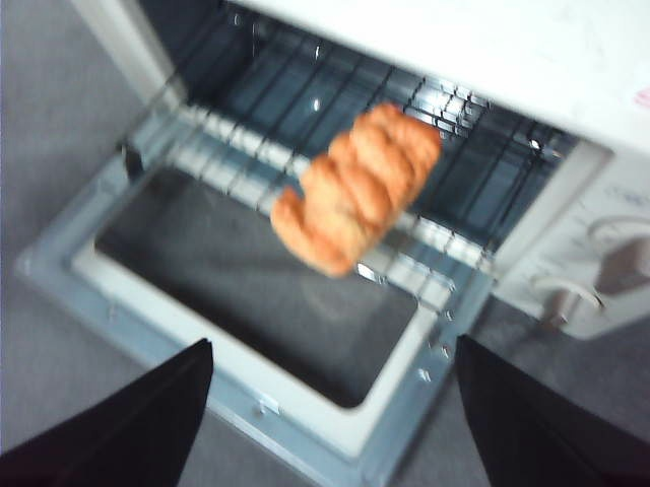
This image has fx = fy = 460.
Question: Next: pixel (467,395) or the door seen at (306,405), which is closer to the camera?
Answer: pixel (467,395)

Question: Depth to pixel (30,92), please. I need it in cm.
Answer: 44.2 cm

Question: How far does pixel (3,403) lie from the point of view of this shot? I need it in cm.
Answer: 33.1 cm

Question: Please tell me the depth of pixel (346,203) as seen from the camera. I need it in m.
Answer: 0.241 m

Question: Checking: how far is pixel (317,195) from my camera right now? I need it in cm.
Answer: 24.6 cm

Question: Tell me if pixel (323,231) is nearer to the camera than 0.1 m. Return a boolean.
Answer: false

